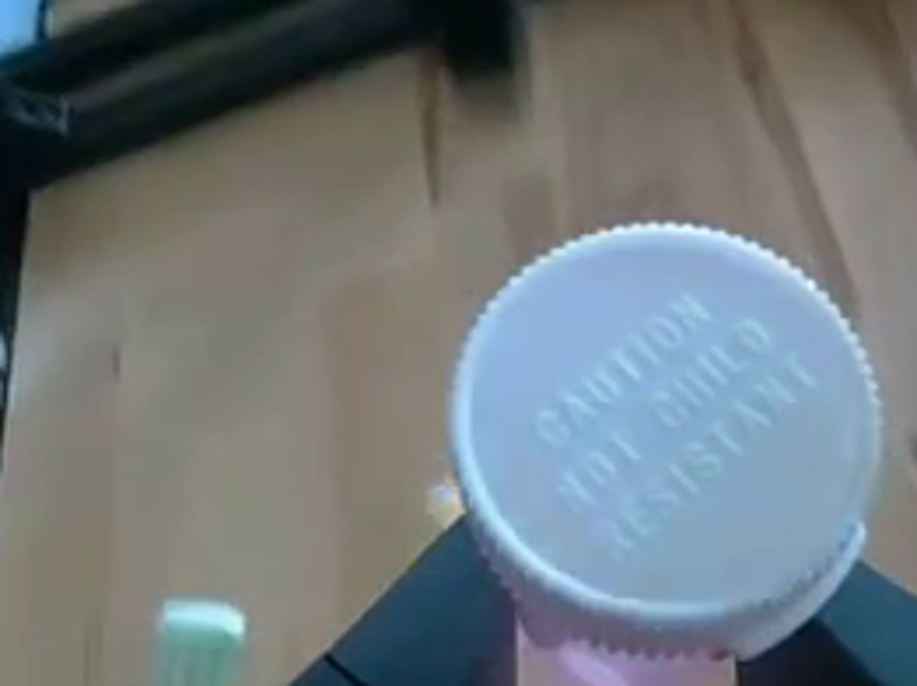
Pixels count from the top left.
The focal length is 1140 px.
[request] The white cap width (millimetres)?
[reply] Maybe 25 mm.
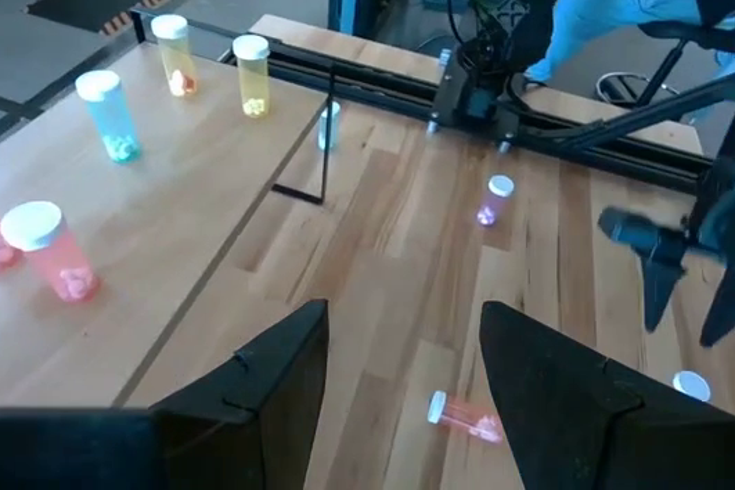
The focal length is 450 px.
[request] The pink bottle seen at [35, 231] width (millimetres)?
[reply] Maybe 23 mm.
